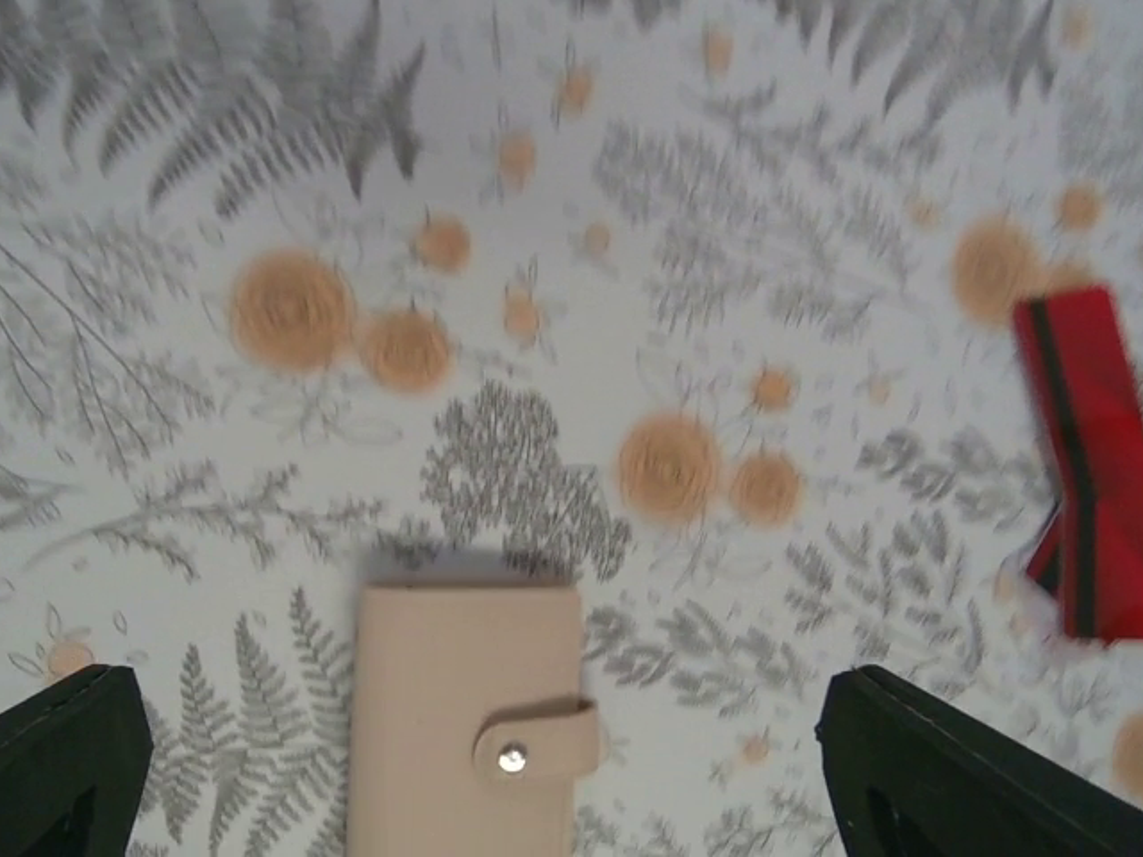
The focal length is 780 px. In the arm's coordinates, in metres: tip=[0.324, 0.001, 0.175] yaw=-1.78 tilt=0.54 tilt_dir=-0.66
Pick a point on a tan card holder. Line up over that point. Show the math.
Tan card holder: at (477, 727)
Going straight down, the gripper lands at: (361, 554)
Error right in the picture ≈ 0.037 m
Error up in the picture ≈ -0.057 m
Picture right, in the arm's axes = (cos(yaw), sin(yaw)) = (cos(-1.78), sin(-1.78)) = (-0.208, -0.978)
Picture up, in the arm's axes = (-sin(yaw), cos(yaw)) = (0.978, -0.208)
Move = error right × picture right + error up × picture up = 0.037 × (-0.208, -0.978) + (-0.057) × (0.978, -0.208) = (-0.063, -0.024) m
Target = tip + move = (0.324, 0.001) + (-0.063, -0.024) = (0.261, -0.023) m
Length of the move = √((-0.063)² + (-0.024)²) = 0.067 m
Lined up already (within 0.02 m)? 0.067 ≥ 0.02, so no
